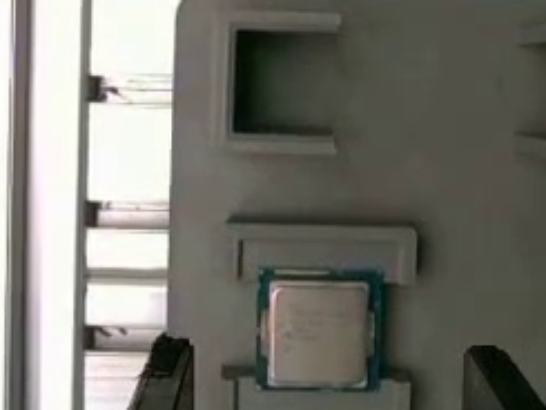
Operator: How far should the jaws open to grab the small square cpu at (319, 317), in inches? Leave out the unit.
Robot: 1.4
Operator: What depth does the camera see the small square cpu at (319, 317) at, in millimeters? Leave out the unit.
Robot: 264
